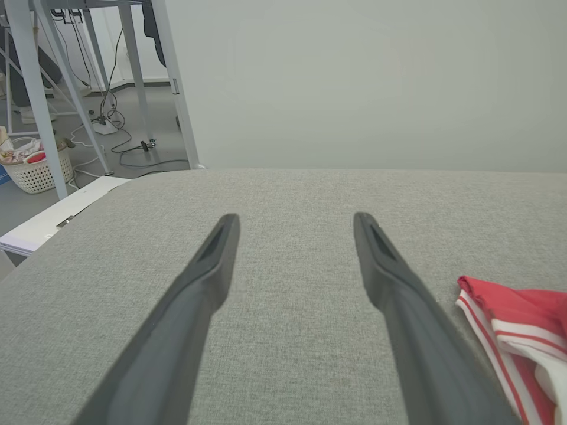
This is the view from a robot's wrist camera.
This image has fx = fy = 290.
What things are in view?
In view are a grey textured surface, two gripper fingers, a red and white cloth, a white panel, a basket with things in it, cables and metal legs.
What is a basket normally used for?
A basket is normally used for holding or carrying things.
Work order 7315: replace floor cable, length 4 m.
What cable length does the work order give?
The work order gives a cable length of 4 m.
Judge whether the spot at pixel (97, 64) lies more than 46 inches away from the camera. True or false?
True
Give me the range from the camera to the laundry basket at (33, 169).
Roughly 46.3 inches
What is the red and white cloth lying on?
The red and white cloth is lying on the grey textured surface.
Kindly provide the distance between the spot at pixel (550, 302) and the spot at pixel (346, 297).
Roughly 5.8 inches
